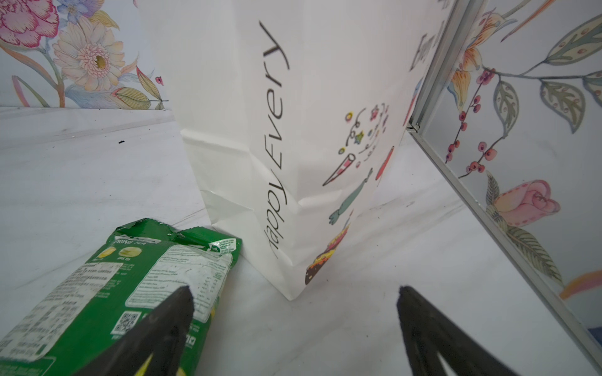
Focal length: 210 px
(1) Nudging the green packet at column 151, row 257 sideways with fingers on its left side in the camera's view: away from the gripper or toward the gripper?
(a) toward the gripper
(b) away from the gripper
Solution: (a)
(2) Which way must the camera pan, right or left, for the green packet at column 151, row 257 to arrive at the middle of the frame?
(a) right
(b) left
Solution: (b)
